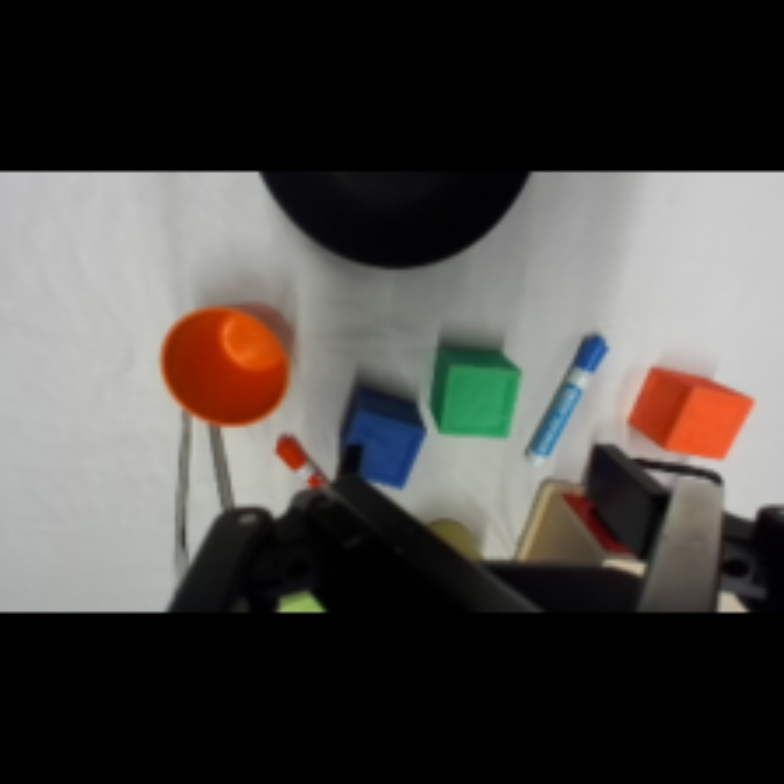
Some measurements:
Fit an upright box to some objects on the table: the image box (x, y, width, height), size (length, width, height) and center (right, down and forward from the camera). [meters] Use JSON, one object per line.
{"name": "green cube", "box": [430, 350, 92, 88], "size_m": [0.061, 0.060, 0.050], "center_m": [0.062, -0.003, 0.341]}
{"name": "blue cube", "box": [343, 388, 84, 102], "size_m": [0.064, 0.061, 0.049], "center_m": [-0.011, 0.035, 0.350]}
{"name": "orange cube", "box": [630, 368, 126, 90], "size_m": [0.062, 0.060, 0.053], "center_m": [0.245, 0.015, 0.356]}
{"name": "red marker", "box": [276, 434, 53, 56], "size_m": [0.055, 0.018, 0.015], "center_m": [-0.080, 0.063, 0.374]}

